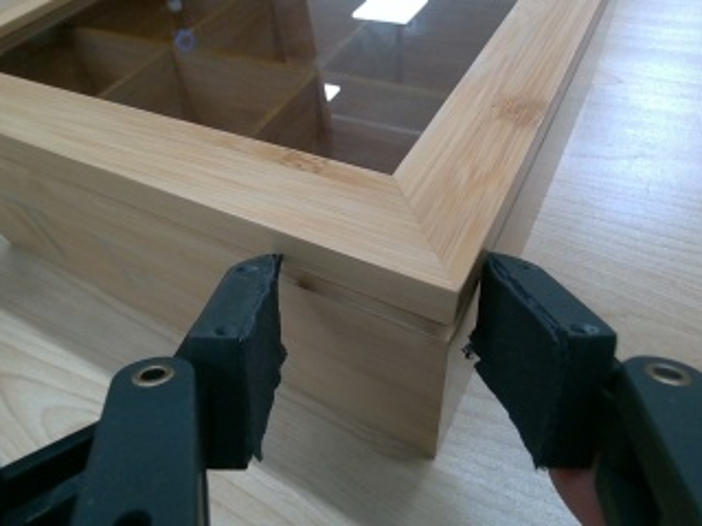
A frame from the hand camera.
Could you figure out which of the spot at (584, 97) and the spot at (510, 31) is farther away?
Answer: The spot at (584, 97).
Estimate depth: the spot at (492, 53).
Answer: 5.3 in.
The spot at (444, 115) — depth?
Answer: 4.4 in.
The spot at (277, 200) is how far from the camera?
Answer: 3.8 in.
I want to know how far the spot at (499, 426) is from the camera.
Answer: 6.3 in.
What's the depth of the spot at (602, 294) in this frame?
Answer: 7.3 in.
